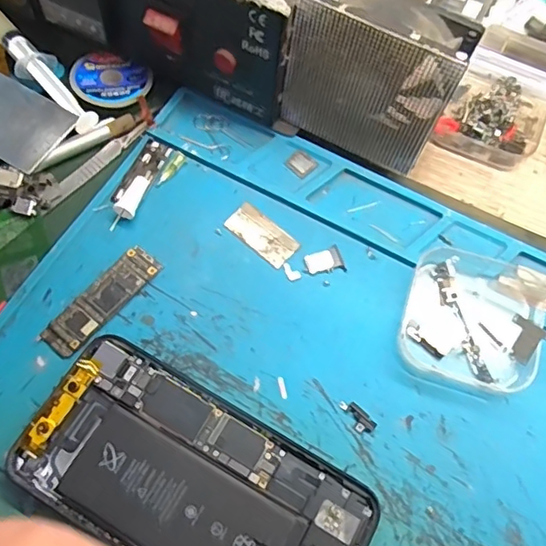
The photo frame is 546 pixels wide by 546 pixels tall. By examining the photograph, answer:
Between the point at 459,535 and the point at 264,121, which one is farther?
the point at 264,121

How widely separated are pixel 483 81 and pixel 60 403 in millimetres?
301

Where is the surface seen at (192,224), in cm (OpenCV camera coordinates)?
(-4.3, -2.5, 28.9)

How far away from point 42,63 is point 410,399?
0.272m

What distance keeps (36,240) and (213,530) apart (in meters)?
0.166

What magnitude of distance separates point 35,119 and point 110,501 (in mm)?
205

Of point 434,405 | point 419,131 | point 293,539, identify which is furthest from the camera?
point 419,131

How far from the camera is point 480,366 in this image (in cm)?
26.3

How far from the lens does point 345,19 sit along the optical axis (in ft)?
0.793

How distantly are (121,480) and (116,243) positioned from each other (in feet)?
0.378

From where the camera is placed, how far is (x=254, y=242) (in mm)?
287

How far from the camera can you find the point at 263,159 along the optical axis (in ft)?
1.010

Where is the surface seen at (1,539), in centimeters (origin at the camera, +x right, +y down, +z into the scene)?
(-8.2, 8.0, 16.2)

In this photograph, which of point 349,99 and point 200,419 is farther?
point 349,99

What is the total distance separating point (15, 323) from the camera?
259mm

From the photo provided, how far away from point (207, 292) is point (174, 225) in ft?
0.136

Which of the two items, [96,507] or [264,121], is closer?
[96,507]

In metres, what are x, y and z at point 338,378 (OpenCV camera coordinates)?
(0.031, 0.050, 0.260)

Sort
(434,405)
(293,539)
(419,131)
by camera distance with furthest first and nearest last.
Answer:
1. (419,131)
2. (434,405)
3. (293,539)

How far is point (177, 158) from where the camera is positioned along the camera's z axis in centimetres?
30.4

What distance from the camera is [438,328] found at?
0.270 m

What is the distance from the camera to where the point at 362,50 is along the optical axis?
0.253 metres

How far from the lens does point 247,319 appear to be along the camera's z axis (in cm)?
27.0
